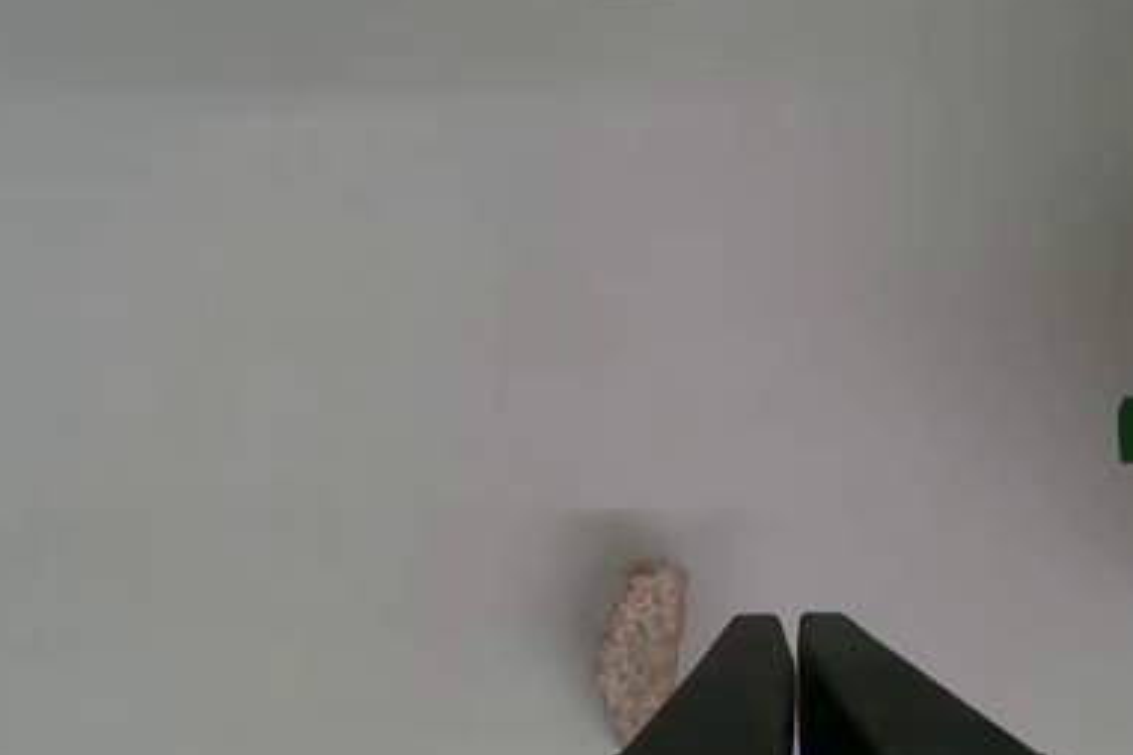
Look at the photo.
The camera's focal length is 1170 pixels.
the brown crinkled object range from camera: 391 millimetres.
